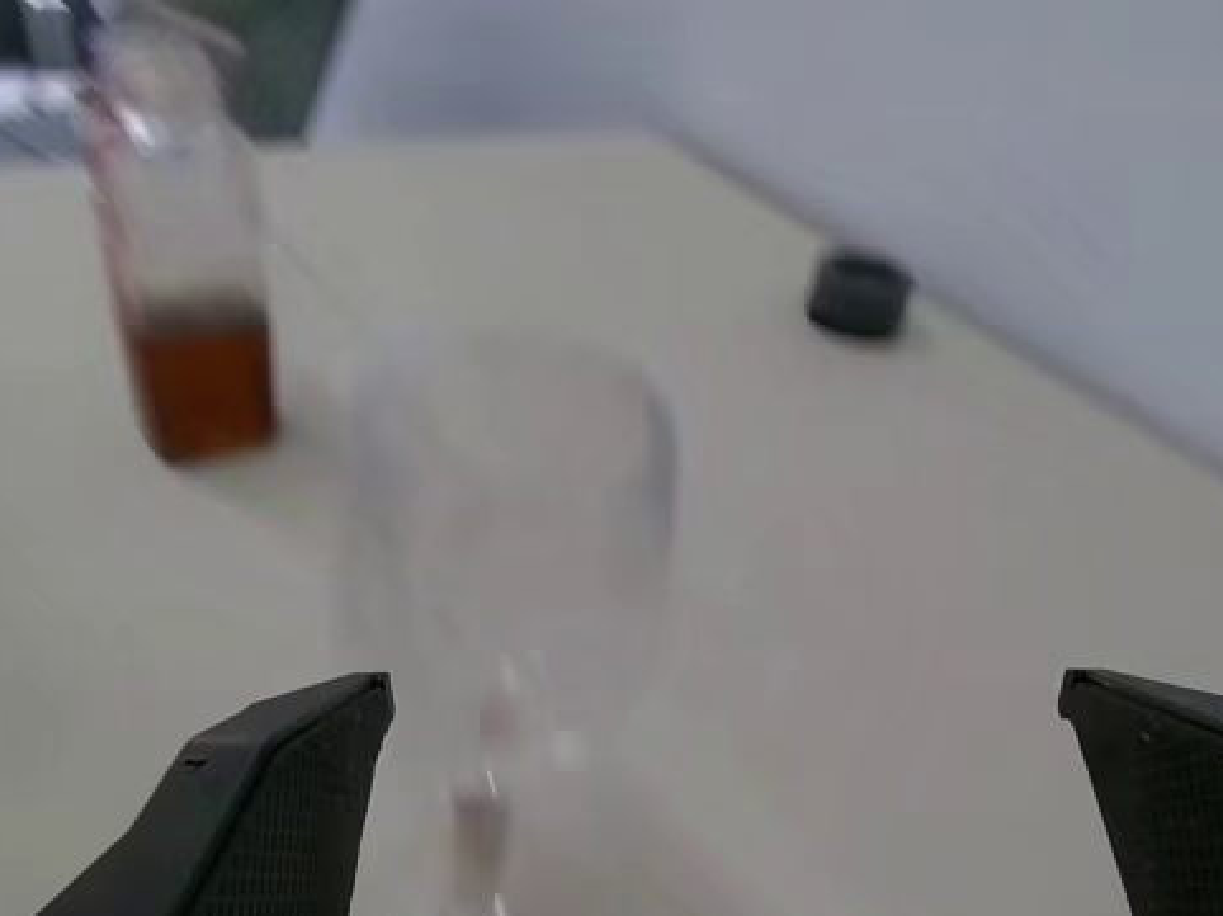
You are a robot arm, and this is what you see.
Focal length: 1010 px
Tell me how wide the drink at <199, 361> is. About 0.054 metres across.
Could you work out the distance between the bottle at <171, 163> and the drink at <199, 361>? Roughly 0.078 metres in a straight line.
